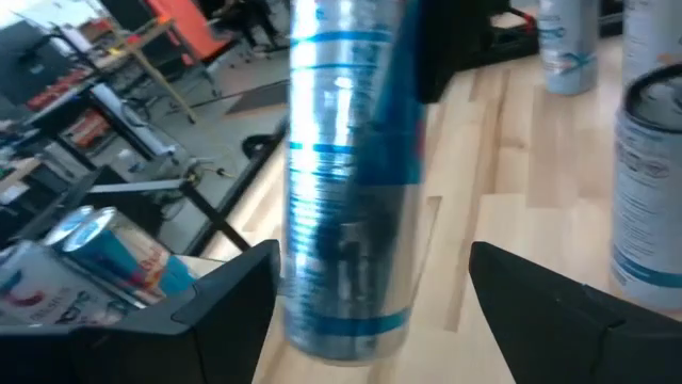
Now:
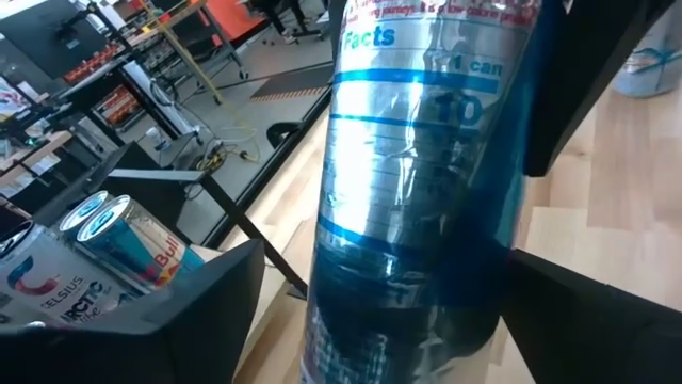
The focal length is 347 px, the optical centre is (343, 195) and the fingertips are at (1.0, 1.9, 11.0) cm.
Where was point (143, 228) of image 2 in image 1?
[128, 236]
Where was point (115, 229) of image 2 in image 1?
[101, 238]
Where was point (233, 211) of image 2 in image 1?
[215, 217]
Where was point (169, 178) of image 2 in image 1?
[152, 188]
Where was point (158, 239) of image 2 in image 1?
[142, 246]
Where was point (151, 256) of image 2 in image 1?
[136, 262]
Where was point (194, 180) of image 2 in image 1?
[175, 190]
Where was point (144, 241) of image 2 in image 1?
[129, 248]
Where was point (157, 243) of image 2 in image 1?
[141, 250]
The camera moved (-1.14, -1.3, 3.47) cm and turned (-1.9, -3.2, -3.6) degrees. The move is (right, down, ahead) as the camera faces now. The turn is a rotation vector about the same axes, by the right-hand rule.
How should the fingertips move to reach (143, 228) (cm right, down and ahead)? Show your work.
Same point in image 1: (128, 236)
Lens distortion: small
With the camera's turn undone = (128, 236) rotated by (1.9, 3.2, 3.6) degrees = (153, 211)
Shift in y = 211 - 228 = -17 px
Pixels from centre = 211 - 195 = 16 px
Depth = (focal length * move down - pixels from centre * move ahead) / shift = (347 * (-1.3) - 16 * 3.47) / (-17) = (-451.1 - 55.52) / (-17) = -506.62 / (-17) = 29.8 cm
Right of the camera: about -17.4 cm
Down from the camera: about 2.9 cm
From the fingertips = (right, down, depth) - fingertips = (-17.4, 2.9, 29.8) - (1.0, 1.9, 11.0) = (-18.4, 1.0, 18.8) cm
Would the fingertips close on that exact spot? no
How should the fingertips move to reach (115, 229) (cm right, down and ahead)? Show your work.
Same point in image 1: (101, 238)
Lens distortion: small
With the camera's turn undone = (101, 238) rotated by (1.9, 3.2, 3.6) degrees = (128, 211)
Shift in y = 211 - 229 = -18 px
Pixels from centre = 211 - 195 = 16 px
Depth = (focal length * move down - pixels from centre * move ahead) / shift = (347 * (-1.3) - 16 * 3.47) / (-18) = (-451.1 - 55.52) / (-18) = -506.62 / (-18) = 28.1 cm
Right of the camera: about -18.7 cm
Down from the camera: about 2.9 cm
From the fingertips = (right, down, depth) - fingertips = (-18.7, 2.9, 28.1) - (1.0, 1.9, 11.0) = (-19.7, 1.0, 17.1) cm
Would the fingertips close on that exact spot? no
